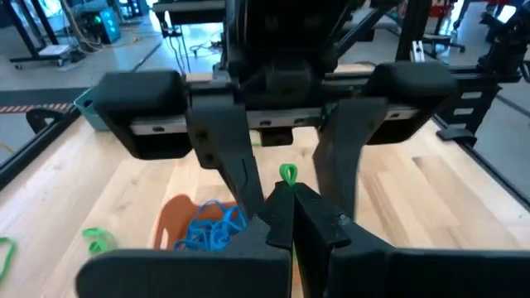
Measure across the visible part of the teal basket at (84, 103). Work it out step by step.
Real size ≈ 8.0 cm
Edges: (82, 94), (97, 130)
Size in the image = √((97 − 82)² + (130 − 94)²) = 39 px
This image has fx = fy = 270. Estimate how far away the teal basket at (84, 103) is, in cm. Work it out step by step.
Distance = focal length × real size ÷ size in the image = 270 × 8.0 ÷ 39 = 55.4 cm
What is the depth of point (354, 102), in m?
0.132
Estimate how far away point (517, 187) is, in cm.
36.2
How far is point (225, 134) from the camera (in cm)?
12.7
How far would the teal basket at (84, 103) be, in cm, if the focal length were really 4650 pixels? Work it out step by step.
Distance = focal length × real size ÷ size in the image = 4650 × 8.0 ÷ 39 = 953.8 cm
